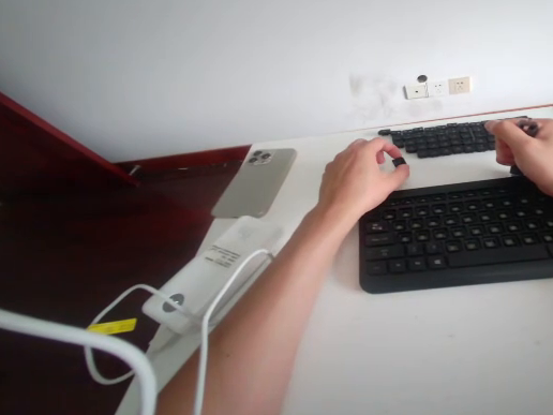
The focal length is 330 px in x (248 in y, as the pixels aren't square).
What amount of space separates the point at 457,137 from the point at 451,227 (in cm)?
19.2

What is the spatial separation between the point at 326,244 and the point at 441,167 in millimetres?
201

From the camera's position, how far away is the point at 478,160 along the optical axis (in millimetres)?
371

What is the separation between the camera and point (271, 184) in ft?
1.677

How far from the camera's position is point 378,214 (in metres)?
0.375

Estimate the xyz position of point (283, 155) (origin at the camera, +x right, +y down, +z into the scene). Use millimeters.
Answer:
(9, -106, 543)

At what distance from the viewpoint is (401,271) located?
32.5cm

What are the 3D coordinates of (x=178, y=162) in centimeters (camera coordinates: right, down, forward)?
(-52.7, -34.6, 214.3)

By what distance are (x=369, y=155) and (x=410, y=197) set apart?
0.084 m

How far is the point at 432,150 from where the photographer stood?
1.360 feet

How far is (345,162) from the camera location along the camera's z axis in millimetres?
364

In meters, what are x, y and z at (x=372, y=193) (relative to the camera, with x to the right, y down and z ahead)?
(0.098, -0.017, 0.344)

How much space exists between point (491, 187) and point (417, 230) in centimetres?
11.2

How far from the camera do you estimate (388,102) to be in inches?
49.82

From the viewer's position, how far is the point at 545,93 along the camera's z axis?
0.989 m

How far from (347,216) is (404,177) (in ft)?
0.337

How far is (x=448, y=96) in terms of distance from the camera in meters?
1.133
